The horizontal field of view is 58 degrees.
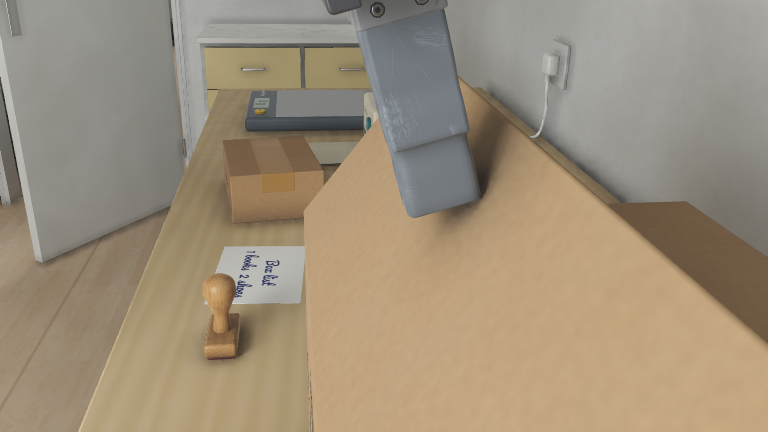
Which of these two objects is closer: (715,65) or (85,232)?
(715,65)

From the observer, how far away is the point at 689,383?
0.14 meters

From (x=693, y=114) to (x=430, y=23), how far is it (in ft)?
2.56

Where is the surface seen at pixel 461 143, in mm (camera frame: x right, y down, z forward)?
(28, -26, 252)

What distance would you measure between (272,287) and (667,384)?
677mm

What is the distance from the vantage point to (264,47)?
2.74 metres

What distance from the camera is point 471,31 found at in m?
1.99

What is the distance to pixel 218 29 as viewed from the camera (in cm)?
290.2

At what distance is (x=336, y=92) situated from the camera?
1609 mm

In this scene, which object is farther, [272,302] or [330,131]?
[330,131]

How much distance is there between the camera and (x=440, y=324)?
0.23 meters

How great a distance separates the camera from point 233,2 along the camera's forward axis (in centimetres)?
306.4

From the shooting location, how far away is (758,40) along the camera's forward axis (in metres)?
0.77

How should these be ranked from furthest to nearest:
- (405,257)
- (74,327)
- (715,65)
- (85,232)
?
1. (85,232)
2. (74,327)
3. (715,65)
4. (405,257)

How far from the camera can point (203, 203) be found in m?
1.03

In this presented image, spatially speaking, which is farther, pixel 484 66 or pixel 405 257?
pixel 484 66

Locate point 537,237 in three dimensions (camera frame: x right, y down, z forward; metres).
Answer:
(0.048, 0.007, 0.217)

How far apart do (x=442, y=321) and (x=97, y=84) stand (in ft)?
9.35

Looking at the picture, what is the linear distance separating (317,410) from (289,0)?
9.941ft

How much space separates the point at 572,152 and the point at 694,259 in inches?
35.78

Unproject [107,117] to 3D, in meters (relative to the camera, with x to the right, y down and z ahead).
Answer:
(-1.140, -0.406, 2.848)

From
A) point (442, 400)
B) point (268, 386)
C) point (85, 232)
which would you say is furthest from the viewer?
point (85, 232)

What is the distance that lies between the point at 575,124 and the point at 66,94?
2110 millimetres
